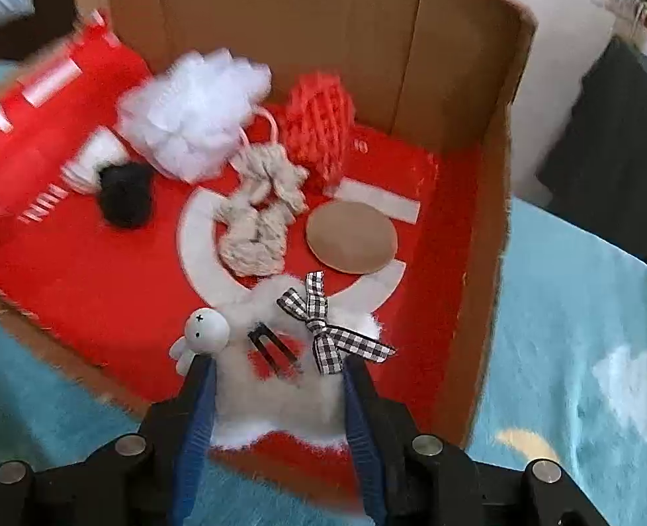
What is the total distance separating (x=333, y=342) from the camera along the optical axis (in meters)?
0.117

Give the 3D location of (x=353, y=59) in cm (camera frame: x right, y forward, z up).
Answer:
(2.5, 27.4, 14.8)

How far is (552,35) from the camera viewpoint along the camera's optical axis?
0.851 meters

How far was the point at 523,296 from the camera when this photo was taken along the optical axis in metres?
0.240

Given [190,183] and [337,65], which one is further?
[337,65]

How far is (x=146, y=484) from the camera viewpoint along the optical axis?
6.5cm

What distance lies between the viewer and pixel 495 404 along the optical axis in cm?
19.5

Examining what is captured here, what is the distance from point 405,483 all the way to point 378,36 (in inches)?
10.72

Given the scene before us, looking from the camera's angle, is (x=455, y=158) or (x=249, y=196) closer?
(x=249, y=196)

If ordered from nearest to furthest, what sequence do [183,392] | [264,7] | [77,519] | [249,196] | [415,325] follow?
1. [77,519]
2. [183,392]
3. [415,325]
4. [249,196]
5. [264,7]

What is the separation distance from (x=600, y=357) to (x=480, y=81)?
0.657 ft

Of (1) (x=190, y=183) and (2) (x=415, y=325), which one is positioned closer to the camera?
(2) (x=415, y=325)

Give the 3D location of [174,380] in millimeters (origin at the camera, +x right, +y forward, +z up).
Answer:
(-69, 179, -56)

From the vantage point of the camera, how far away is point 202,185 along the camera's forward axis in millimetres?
255

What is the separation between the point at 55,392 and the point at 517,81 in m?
0.315

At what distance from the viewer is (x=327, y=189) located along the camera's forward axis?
26.0 centimetres

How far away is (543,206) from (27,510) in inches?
58.13

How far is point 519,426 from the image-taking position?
188mm

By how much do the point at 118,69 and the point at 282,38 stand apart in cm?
15.9

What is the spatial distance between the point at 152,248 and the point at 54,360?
0.099 meters

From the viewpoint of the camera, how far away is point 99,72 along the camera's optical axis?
0.298 m

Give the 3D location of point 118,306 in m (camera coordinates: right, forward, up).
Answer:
(-0.109, 0.199, -0.023)

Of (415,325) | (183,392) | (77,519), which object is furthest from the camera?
(415,325)
